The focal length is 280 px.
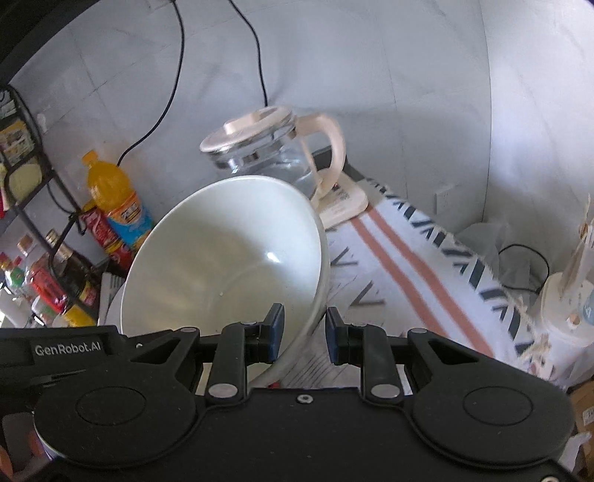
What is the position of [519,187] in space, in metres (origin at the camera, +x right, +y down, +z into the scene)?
(0.712, -0.195, 0.694)

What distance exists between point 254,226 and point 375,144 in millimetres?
537

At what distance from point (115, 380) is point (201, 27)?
54.6 centimetres

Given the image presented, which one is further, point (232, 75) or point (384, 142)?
point (384, 142)

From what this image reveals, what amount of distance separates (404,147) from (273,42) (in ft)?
1.372

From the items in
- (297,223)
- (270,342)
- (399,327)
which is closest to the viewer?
(270,342)

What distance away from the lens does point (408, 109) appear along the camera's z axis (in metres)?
0.591

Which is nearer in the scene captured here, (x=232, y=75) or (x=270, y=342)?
(x=270, y=342)

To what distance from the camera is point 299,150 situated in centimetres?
39.5

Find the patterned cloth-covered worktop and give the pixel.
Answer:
(405,260)

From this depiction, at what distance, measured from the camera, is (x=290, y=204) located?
166 mm

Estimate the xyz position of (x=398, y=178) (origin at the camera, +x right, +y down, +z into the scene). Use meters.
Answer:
(0.260, -0.186, 0.711)

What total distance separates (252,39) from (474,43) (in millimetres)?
615

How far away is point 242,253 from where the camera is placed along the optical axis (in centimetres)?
19.9

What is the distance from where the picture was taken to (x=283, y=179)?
1.289 feet

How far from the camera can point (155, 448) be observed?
1.37 inches

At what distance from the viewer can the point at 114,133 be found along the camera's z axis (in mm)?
415

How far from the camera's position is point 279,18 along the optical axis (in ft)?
1.280
